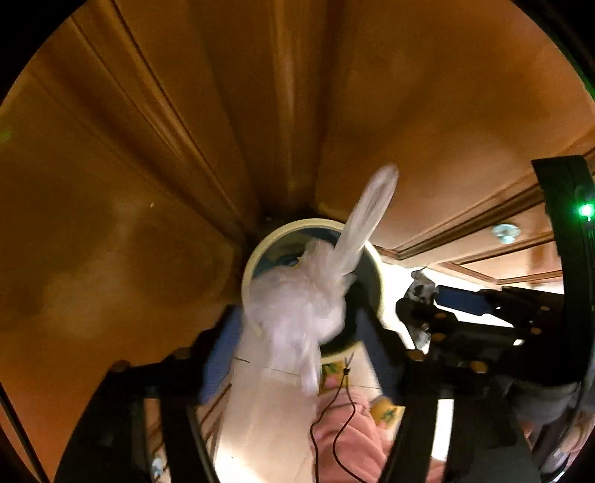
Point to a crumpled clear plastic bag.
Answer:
(297, 297)

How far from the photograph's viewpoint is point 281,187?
32.1 cm

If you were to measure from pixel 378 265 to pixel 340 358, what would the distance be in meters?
0.162

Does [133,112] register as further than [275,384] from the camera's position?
No

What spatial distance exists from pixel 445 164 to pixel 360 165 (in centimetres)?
8.7

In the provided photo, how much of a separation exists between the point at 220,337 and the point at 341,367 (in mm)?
504

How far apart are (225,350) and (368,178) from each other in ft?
0.712

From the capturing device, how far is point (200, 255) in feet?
0.757

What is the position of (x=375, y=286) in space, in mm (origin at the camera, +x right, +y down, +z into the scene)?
(138, 59, 379)

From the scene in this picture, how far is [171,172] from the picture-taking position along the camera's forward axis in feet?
0.453

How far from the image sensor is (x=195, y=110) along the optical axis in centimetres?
13.1

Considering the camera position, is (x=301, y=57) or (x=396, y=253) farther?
(x=396, y=253)

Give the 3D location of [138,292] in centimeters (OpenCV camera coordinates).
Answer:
(-10.9, 2.9, 13.2)

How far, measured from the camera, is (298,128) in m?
0.185

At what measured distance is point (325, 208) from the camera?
354 mm

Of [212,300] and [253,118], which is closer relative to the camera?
[253,118]

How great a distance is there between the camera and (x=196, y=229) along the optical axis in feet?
0.675

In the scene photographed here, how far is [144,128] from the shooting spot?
0.095m
